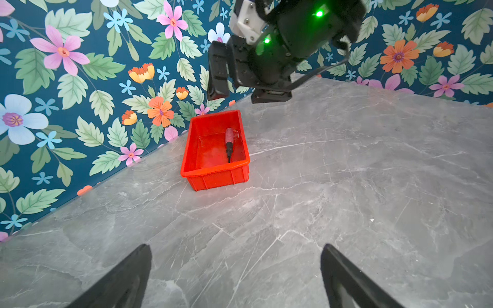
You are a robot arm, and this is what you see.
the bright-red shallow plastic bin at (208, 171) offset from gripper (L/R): 6.0 centimeters left
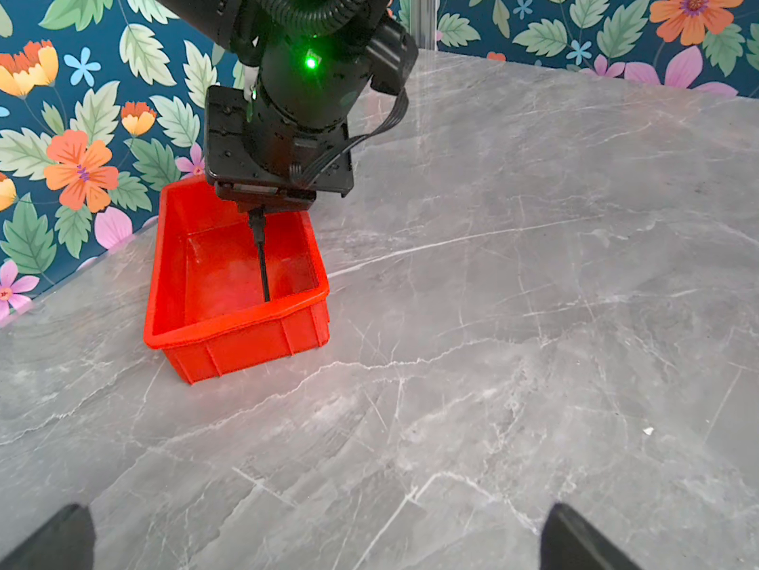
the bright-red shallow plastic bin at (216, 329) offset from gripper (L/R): 7.7 centimeters left
